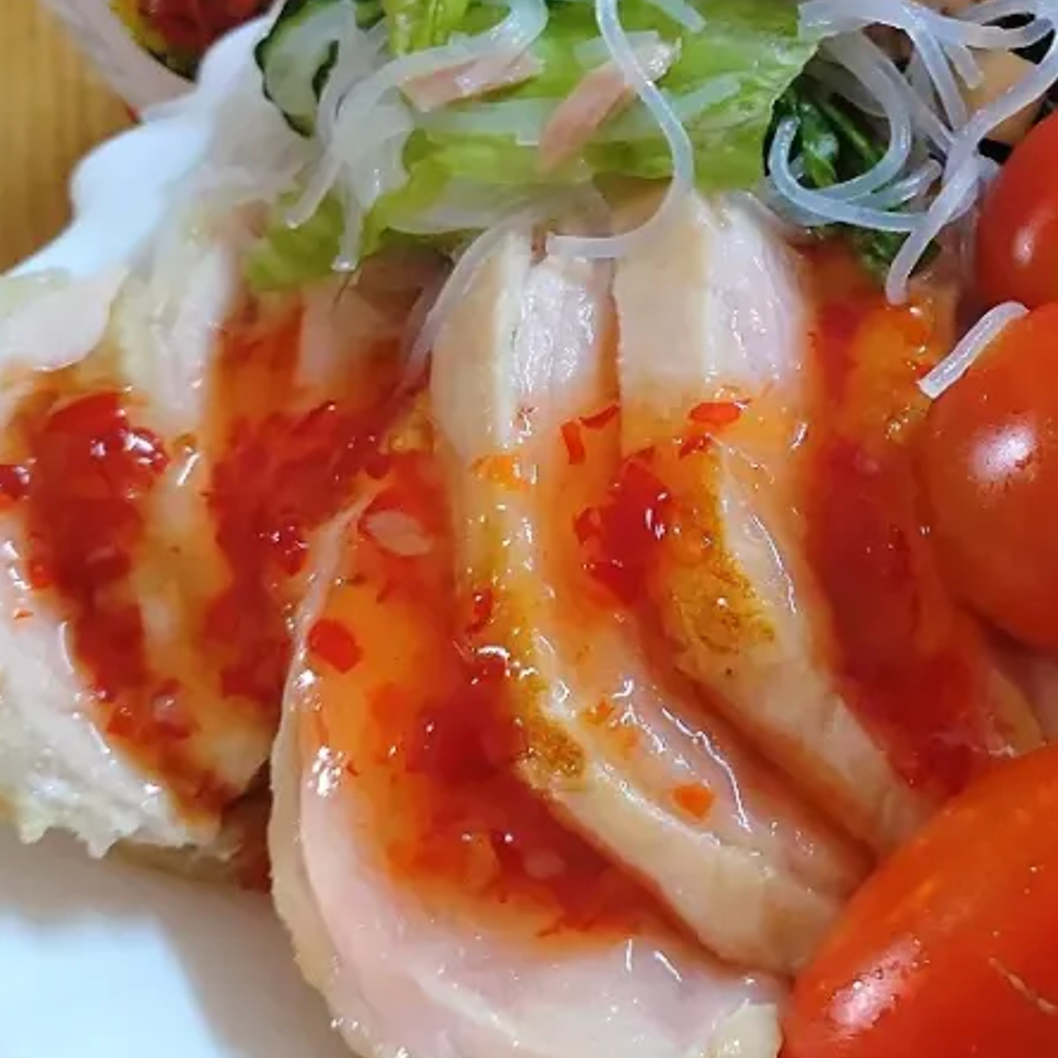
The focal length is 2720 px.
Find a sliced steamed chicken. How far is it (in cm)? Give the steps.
Pixel: (599, 630)
Opposite edges: (463, 279), (749, 966)
Size in pixels = √((749 - 463)² + (966 - 279)²) = 744 px
Actual size ≈ 5.4 cm
Distance = focal length × actual size / size in pixels = 2720 × 5.4 / 744 = 19.7 cm
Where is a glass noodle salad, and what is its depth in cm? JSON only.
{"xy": [687, 36], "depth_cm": 22.4}
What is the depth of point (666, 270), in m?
0.210
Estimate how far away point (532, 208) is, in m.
0.223
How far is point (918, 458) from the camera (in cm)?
20.3
